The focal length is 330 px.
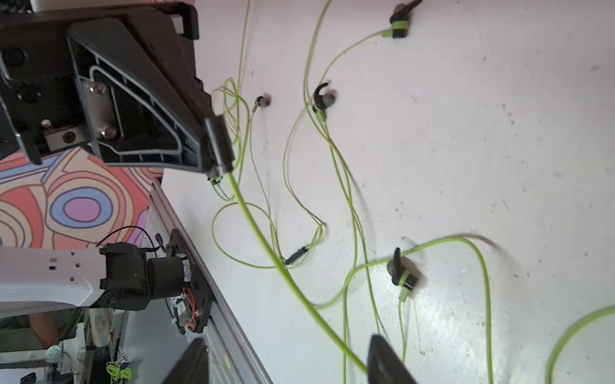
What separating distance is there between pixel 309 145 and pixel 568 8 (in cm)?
22.6

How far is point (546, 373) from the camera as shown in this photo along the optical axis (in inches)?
7.66

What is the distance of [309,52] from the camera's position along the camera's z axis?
0.356 m

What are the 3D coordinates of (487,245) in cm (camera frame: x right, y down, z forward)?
(11.3, 3.1, 21.7)

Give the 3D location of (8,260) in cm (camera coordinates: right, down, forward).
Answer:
(-35.8, 7.6, 38.0)

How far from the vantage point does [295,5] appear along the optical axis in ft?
1.244

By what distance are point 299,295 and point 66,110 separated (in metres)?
0.262

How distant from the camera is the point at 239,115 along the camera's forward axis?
0.476 metres

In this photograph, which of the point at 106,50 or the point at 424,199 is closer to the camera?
the point at 106,50

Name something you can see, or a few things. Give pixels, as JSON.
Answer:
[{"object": "yellow-green cord", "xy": [282, 271]}]

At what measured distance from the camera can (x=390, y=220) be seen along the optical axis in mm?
272

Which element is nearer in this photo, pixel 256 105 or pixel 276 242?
pixel 276 242

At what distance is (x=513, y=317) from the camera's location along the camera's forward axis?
20.6 cm

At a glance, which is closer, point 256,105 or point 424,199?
point 424,199

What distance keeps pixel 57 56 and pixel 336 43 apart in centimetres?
24.9

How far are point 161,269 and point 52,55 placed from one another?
18.06 inches

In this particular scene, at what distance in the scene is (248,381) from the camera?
0.419m

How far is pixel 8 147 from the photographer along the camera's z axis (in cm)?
22.6
